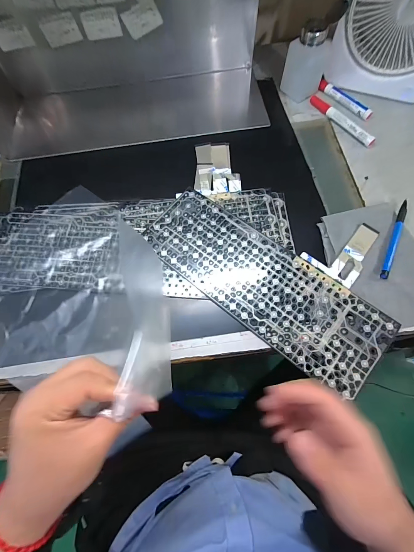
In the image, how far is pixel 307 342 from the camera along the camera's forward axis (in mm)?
331

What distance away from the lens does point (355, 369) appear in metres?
0.321

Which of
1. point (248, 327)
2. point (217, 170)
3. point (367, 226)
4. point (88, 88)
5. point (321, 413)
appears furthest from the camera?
point (88, 88)

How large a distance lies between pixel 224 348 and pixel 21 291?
0.289 m

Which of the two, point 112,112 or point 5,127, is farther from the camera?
point 112,112

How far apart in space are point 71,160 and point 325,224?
0.482 metres

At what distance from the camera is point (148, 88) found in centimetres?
54.0

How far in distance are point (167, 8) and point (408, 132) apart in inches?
18.05

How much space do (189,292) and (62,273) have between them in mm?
184

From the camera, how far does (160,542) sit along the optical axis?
1.038 ft

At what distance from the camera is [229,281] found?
0.361 meters

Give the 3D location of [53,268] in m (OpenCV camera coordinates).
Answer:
(-0.220, -0.010, 0.382)

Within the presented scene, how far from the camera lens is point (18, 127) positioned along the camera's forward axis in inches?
20.24

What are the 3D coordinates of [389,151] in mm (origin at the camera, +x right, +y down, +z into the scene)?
(304, -206, 443)

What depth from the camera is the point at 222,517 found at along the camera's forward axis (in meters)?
0.310

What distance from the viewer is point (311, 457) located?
20.0cm

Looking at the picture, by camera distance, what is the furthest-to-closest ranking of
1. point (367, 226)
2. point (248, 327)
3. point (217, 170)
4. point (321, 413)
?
point (217, 170) → point (367, 226) → point (248, 327) → point (321, 413)

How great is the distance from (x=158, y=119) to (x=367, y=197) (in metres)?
0.452

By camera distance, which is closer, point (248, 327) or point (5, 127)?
point (248, 327)

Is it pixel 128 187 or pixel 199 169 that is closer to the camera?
pixel 199 169

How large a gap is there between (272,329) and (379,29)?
1.644ft

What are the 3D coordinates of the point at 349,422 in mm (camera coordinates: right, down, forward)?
(115, 118, 215)

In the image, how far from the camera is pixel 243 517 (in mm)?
303
